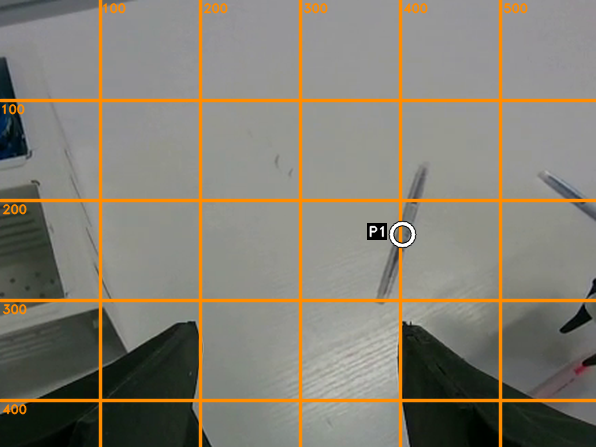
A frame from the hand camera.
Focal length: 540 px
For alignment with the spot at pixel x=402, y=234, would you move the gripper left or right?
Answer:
right
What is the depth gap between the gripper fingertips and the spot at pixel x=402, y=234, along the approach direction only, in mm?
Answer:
261 mm
